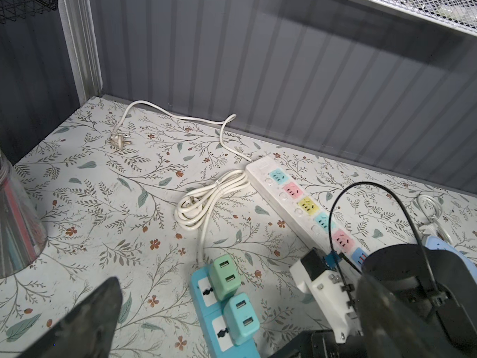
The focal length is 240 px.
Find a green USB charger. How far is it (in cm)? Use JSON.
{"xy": [224, 274], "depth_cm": 29.6}
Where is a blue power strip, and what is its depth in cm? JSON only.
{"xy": [219, 342], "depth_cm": 28.4}
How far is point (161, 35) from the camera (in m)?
0.555
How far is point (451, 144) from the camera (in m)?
0.640
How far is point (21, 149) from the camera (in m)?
0.481
